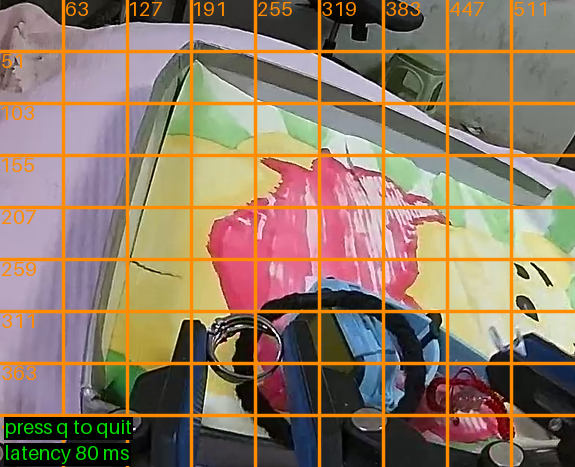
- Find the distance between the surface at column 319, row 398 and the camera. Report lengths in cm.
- 8.8 cm
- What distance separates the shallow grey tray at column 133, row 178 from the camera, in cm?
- 17.1 cm
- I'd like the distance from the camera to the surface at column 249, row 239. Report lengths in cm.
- 21.0 cm
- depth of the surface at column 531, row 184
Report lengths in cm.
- 38.0 cm
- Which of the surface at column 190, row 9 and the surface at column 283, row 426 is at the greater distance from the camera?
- the surface at column 190, row 9
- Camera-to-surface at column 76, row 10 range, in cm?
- 130.5 cm
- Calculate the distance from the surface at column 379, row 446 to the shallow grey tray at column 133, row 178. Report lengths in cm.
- 13.8 cm
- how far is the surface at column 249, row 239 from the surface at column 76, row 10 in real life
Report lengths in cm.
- 151.0 cm
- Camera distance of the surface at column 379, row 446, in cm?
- 7.3 cm
